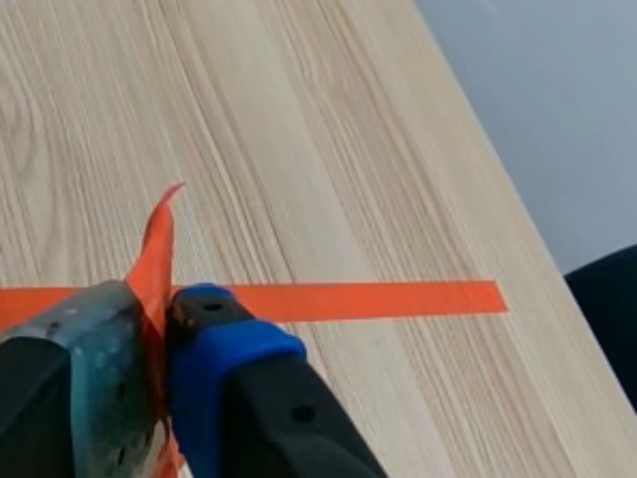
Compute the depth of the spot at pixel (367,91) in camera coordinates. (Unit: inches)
~20.4 in
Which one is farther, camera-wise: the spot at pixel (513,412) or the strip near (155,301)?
the spot at pixel (513,412)
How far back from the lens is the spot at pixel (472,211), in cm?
~50.6 cm
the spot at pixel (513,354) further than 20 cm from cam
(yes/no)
yes
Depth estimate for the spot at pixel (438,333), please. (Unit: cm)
~42.6 cm
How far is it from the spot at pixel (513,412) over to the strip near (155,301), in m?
~0.333 m
